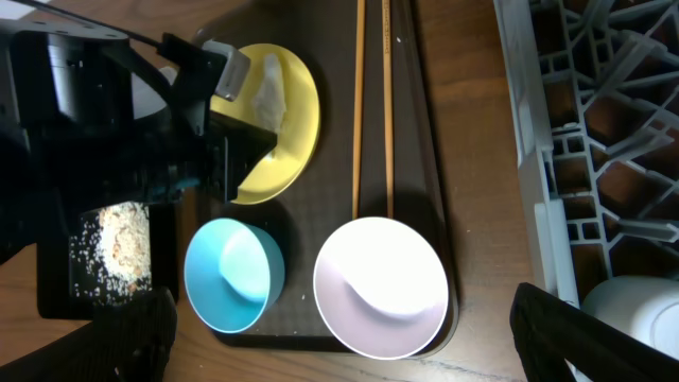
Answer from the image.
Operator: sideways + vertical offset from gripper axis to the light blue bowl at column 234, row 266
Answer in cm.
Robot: Move the gripper 12.4 cm to the left and 18.6 cm down.
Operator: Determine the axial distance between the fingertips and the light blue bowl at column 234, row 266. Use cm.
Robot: 26.6 cm in the pointing direction.
